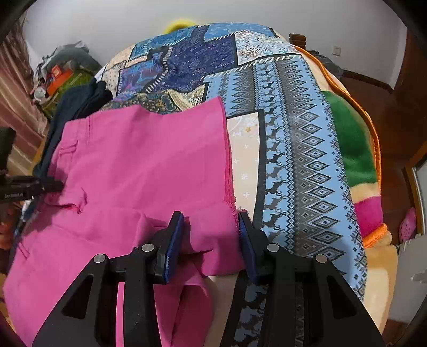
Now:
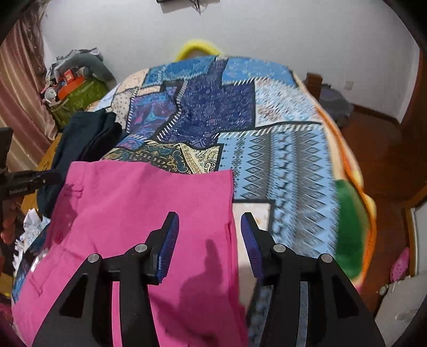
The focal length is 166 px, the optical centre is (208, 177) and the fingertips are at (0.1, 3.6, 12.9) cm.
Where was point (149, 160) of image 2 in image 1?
[138, 104]
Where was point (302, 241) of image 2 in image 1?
[300, 140]
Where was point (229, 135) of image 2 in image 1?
[214, 75]
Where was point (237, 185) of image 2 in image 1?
[225, 108]
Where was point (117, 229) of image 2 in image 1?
[110, 171]
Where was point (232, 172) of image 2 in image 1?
[219, 99]
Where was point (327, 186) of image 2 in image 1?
[314, 94]
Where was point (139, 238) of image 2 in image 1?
[133, 176]
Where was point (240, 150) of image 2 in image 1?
[224, 83]
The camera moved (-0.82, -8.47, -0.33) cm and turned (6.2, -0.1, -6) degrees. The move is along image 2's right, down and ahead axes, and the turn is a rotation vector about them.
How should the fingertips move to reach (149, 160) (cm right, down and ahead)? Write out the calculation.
Same point in image 1: (138, 104)
Lens distortion: too large to triangulate
Depth by eye ~ 27.9 cm
Right of the camera ~ -10.5 cm
Down from the camera ~ -2.9 cm
Offset = (right, down, depth) - fingertips = (-10.5, -2.9, 27.9) - (0.1, 3.6, 12.9) = (-10.6, -6.5, 15.0) cm
Would closing now pinch that exact spot? no
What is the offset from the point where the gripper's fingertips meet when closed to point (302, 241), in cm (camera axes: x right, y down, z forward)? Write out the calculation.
Same point in image 1: (300, 140)
Lens distortion: too large to triangulate
Depth by eye ~ 15.5 cm
Right of the camera ~ 10.6 cm
Down from the camera ~ 7.3 cm
Offset = (right, down, depth) - fingertips = (10.6, 7.3, 15.5) - (0.1, 3.6, 12.9) = (10.5, 3.7, 2.6) cm
Would closing now pinch that exact spot? no
